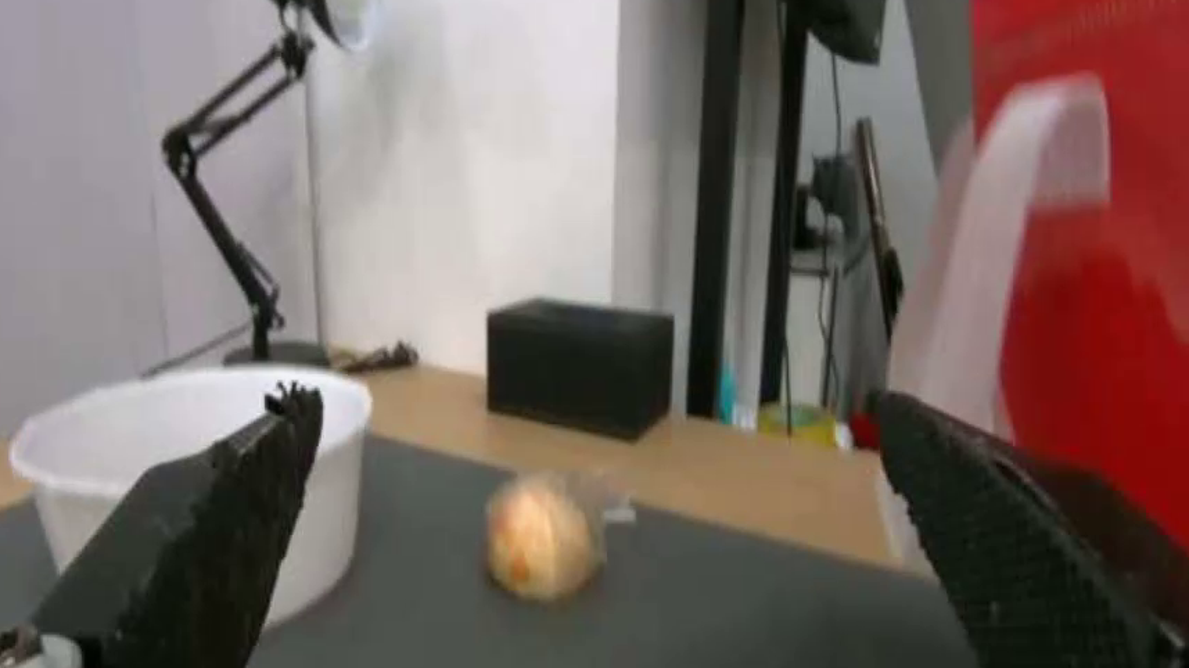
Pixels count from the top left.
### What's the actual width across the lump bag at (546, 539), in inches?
3.4 in.

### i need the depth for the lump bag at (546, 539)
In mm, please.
466 mm.

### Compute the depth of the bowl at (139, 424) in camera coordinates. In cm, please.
53.3 cm.

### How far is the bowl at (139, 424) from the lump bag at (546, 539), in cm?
33.5 cm.

